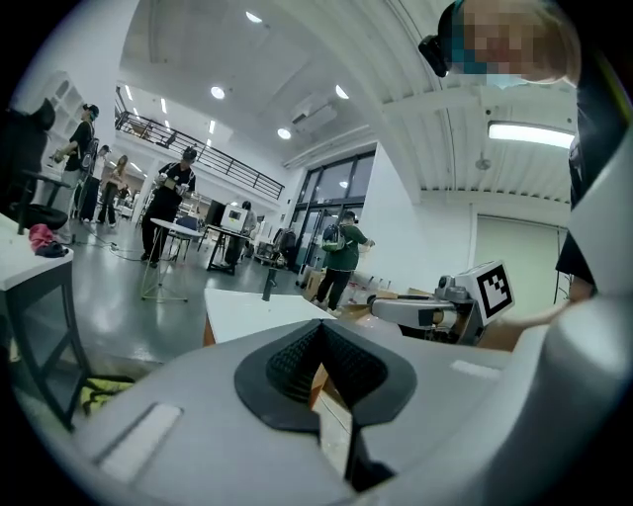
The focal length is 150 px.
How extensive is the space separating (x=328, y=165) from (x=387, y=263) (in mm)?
4430

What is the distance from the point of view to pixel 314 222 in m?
5.153

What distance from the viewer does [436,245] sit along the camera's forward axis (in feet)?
7.256

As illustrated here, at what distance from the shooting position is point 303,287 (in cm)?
333.8

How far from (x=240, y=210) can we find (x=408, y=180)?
2.863 metres

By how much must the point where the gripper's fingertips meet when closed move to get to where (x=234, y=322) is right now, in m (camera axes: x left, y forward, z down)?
(0.309, 0.358, 0.213)

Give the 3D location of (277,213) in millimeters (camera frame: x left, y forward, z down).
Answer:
(1747, 6204, -1529)

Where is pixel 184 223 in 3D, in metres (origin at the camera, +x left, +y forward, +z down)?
(2.366, 2.107, -0.453)

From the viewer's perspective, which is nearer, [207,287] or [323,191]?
[207,287]

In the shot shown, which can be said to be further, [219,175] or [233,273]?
[219,175]

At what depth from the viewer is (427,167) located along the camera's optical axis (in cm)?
185.8

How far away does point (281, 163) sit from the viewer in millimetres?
6255

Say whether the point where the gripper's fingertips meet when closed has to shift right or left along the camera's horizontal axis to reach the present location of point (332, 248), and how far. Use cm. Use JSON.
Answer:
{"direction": "right", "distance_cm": 20.8}

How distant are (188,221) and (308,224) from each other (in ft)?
12.276

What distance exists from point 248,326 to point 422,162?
9.106 ft

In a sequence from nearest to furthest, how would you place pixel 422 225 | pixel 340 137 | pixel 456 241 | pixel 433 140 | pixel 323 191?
pixel 433 140
pixel 456 241
pixel 422 225
pixel 340 137
pixel 323 191

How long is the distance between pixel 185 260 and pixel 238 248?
1024mm

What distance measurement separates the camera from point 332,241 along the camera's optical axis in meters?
2.174

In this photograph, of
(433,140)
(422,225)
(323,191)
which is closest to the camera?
(433,140)

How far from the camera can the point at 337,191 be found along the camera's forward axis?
473.8cm

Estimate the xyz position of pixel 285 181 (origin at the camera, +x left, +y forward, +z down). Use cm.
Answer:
(151.7, 649.6, -316.9)

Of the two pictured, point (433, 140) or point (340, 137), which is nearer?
point (433, 140)

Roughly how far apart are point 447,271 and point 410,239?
2.846ft

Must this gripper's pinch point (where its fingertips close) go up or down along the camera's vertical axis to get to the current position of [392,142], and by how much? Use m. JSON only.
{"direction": "up", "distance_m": 1.344}

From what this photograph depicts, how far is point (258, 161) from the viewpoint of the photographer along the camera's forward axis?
5589 millimetres

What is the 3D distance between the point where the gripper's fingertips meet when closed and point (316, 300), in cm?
258.8

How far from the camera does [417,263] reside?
2383 millimetres
